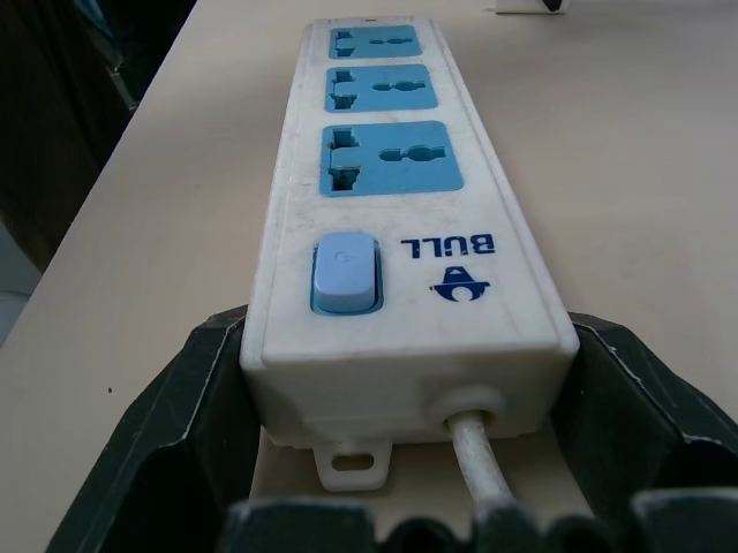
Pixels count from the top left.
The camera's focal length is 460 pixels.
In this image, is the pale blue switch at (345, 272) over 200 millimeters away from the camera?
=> No.
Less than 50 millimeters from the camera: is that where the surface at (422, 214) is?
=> No.
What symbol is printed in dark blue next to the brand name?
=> It is an upside-down logo that looks like a stylized bull's head with horns.
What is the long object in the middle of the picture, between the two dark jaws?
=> It is a white power strip with blue socket panels.
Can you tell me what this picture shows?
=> A dark gripper is positioned around a white power strip with three blue socket panels and a light blue switch, on a pale, flat surface.
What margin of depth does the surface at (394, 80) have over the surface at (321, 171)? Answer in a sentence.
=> Taking the surface at (321, 171) as the reference, the surface at (394, 80) is farther away by 35 millimeters.
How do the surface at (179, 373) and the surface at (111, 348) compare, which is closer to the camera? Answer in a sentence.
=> Measured from the camera, the closer of the surface at (179, 373) and the surface at (111, 348) is the surface at (179, 373).
